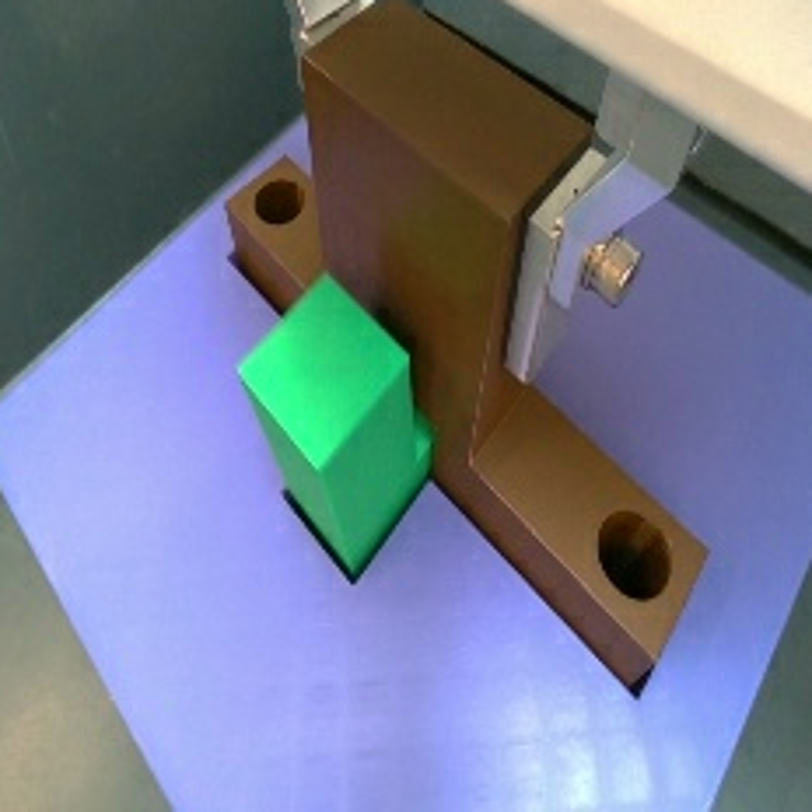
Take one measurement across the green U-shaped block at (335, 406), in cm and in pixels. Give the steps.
Physical size ≈ 6.5 cm
Endpoints: (277, 326), (406, 505)
Size in the image = √((406 − 277)² + (505 − 326)²) = 221 px
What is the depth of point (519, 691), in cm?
14.9
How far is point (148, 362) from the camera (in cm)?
19.9
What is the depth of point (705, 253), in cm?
20.8
